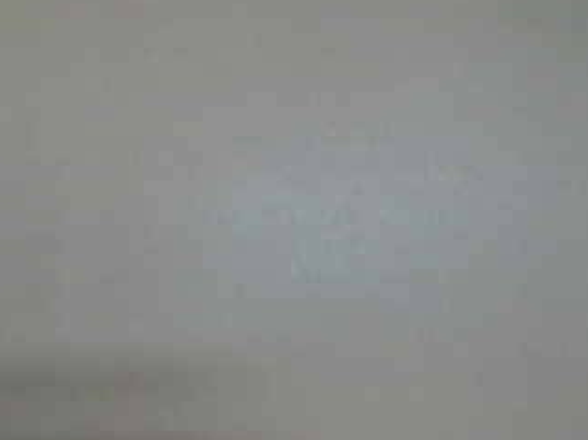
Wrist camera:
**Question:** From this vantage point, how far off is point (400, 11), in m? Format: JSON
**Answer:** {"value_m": 0.636}

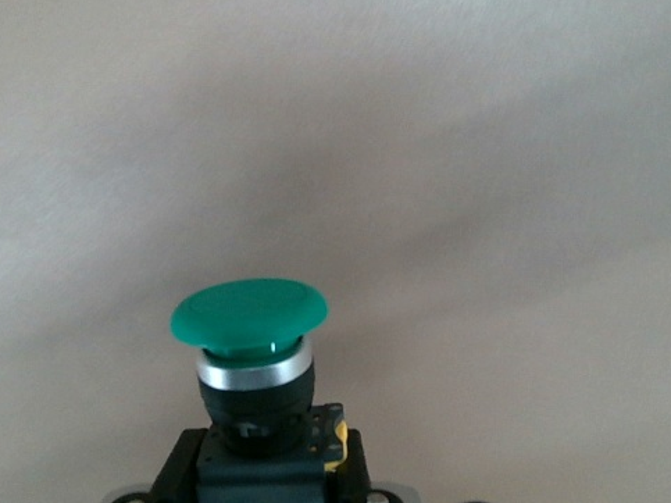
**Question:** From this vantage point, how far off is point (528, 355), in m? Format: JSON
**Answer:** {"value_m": 0.250}

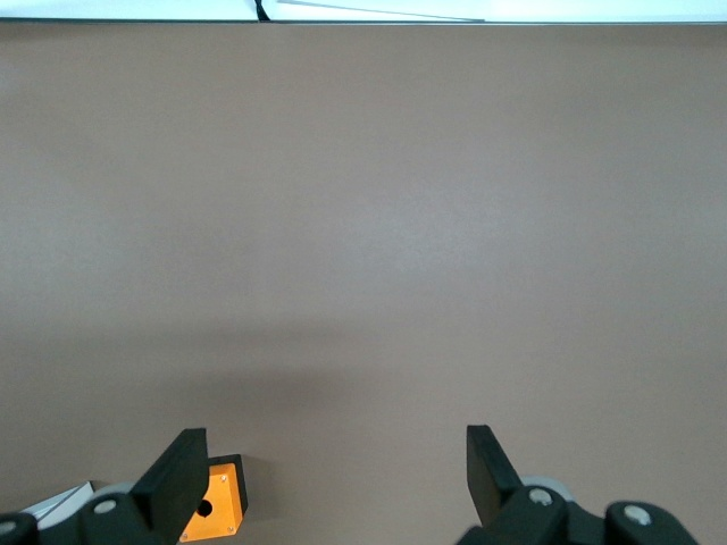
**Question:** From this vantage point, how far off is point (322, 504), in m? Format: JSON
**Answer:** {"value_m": 0.614}

